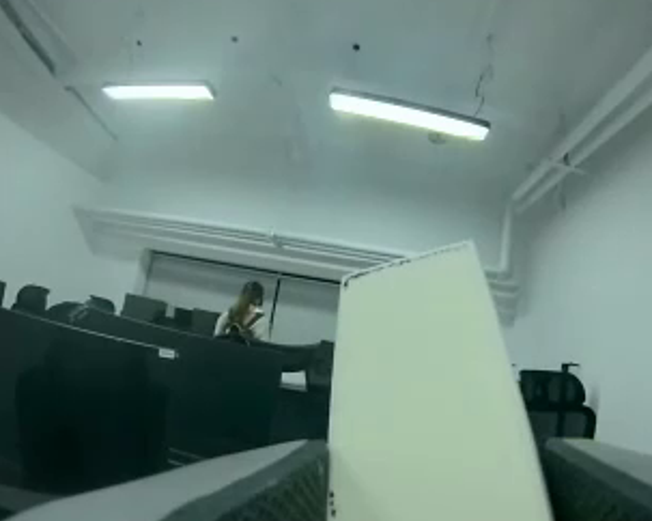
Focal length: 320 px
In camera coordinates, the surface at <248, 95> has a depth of 11 ft.
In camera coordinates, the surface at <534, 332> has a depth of 9 ft.
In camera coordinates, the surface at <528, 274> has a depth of 10 ft.
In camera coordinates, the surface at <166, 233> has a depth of 13 ft.
